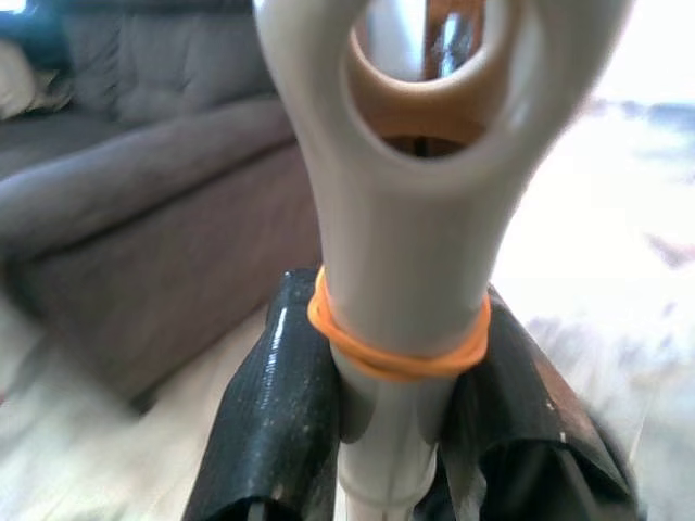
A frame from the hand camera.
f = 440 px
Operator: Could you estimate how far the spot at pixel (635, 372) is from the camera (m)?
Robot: 0.994
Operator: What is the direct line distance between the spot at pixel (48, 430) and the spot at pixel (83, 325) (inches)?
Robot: 13.6
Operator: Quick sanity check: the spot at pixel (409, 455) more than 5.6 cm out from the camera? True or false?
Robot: true
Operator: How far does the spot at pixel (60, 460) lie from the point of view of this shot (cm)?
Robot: 88.1
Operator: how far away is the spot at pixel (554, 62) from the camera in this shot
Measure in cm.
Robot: 5.1
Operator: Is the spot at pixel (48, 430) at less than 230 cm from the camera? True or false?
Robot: true
